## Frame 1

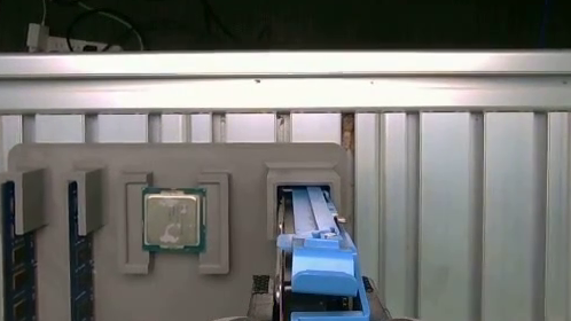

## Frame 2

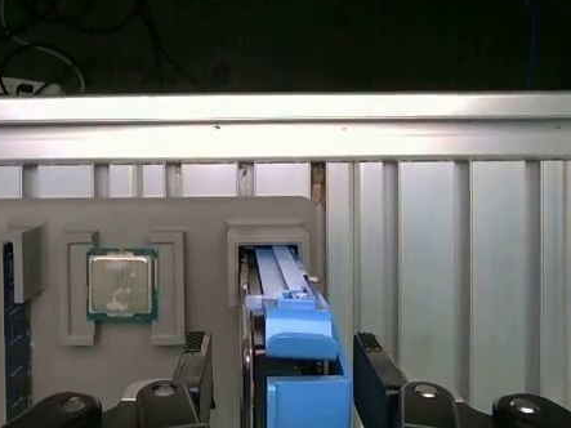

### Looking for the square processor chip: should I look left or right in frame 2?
left

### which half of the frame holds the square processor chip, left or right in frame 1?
left

